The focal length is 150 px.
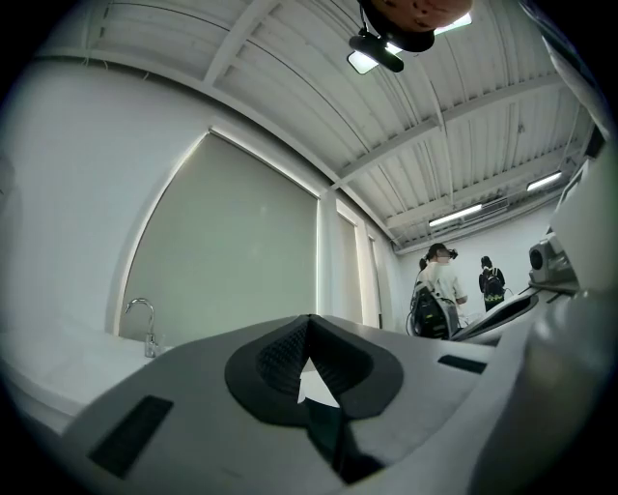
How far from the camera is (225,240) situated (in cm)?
97.6

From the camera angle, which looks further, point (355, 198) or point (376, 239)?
point (376, 239)

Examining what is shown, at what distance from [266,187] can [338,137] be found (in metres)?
1.06

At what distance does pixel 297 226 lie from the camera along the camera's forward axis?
1561 mm

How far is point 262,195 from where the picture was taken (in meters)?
1.33

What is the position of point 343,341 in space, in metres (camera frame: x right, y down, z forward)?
(0.019, 0.052, 0.070)

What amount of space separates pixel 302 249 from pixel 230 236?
73.4 centimetres

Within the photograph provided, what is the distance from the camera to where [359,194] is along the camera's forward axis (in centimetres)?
227.6

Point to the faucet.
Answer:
[150,344]

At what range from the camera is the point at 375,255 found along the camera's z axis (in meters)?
3.06

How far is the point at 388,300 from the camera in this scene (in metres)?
2.57

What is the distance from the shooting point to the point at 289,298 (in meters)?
1.22

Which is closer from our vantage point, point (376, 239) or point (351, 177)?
point (351, 177)

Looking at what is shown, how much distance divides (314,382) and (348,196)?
8.074 feet

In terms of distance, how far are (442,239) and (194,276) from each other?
4617mm

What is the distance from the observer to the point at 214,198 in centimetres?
98.9

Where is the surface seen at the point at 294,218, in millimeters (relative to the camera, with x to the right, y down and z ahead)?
(-159, -295, 1556)

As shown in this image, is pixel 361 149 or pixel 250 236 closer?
pixel 250 236
